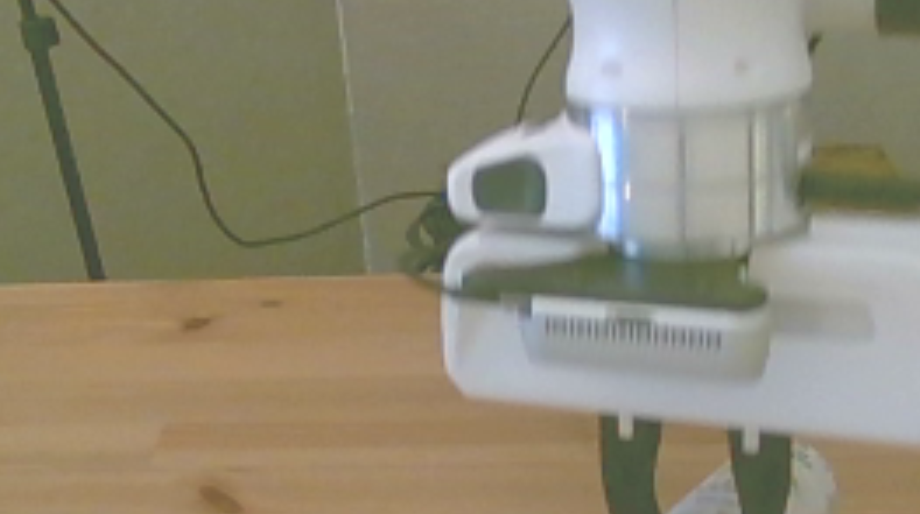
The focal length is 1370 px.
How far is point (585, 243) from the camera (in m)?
0.51
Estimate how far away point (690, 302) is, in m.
0.51
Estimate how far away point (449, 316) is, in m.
0.55
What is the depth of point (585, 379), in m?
0.53
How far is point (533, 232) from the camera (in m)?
0.51
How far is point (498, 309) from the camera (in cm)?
53.9
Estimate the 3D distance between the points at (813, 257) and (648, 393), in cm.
8.5
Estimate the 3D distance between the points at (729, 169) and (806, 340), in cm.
7.2
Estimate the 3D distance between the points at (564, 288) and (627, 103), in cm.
9.1
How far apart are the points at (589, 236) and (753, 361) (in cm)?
7.6
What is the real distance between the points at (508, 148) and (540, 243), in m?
0.04
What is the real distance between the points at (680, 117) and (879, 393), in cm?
12.3
